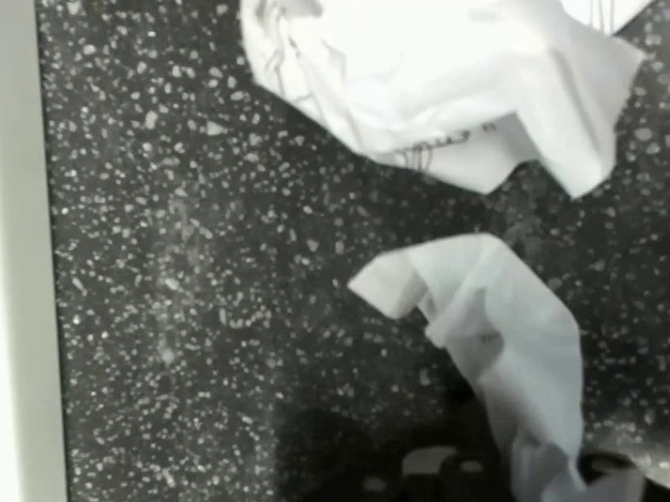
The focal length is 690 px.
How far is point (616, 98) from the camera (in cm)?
12.1
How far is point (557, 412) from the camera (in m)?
0.134
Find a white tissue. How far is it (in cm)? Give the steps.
Location: (461, 87)
Opposite edges: (282, 98), (626, 98)
Apparent size = 626 - 282 = 344 px
True size ≈ 6.1 cm
Depth = focal length × true size / apparent size = 690 × 6.1 / 344 = 12.2 cm
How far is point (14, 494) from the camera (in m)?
0.211
